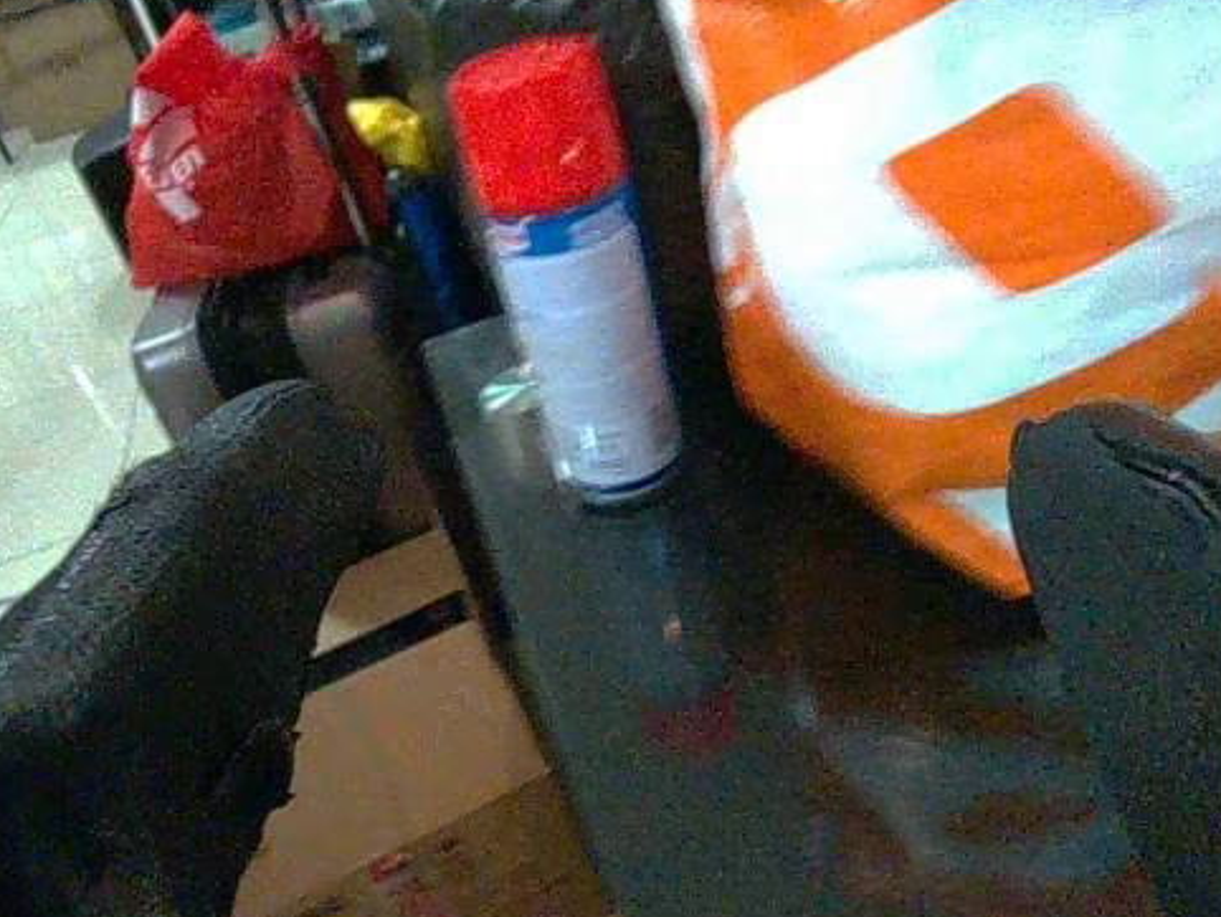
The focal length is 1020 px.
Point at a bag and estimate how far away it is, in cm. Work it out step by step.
Pixel: (236, 191)
Opposite edges: (130, 149), (366, 149)
Size in the image = 366 − 130 = 236 px
Actual size ≈ 22.0 cm
Distance from the camera = focal length × actual size / size in the image = 1020 × 22.0 / 236 = 95.1 cm
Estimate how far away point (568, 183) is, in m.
0.417
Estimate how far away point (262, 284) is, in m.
0.997
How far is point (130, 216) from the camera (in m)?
1.005
